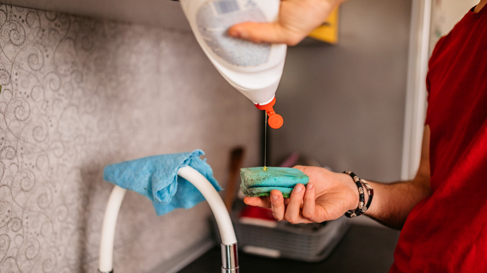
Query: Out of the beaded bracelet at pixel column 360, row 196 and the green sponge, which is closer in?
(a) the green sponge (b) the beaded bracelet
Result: a
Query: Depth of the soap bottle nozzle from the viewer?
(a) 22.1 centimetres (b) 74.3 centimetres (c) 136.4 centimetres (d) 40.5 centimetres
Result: b
